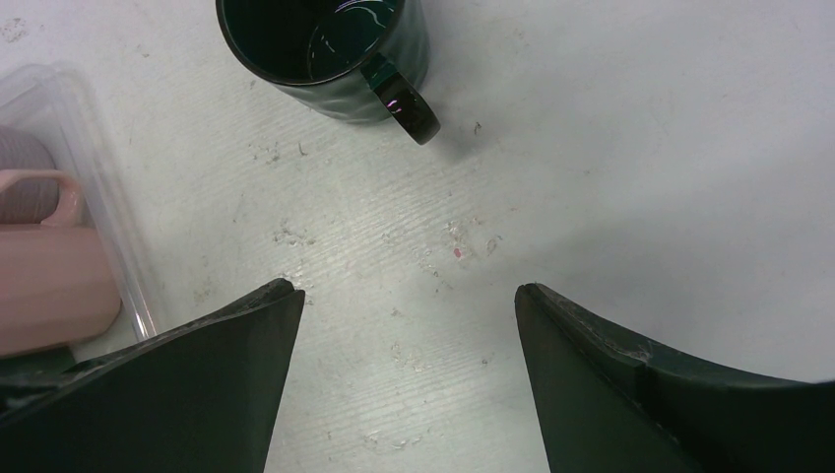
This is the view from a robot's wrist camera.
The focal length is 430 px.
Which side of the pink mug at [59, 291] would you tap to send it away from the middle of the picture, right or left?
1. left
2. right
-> 2
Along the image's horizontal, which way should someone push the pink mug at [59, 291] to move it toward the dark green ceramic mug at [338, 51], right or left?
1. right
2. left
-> 1
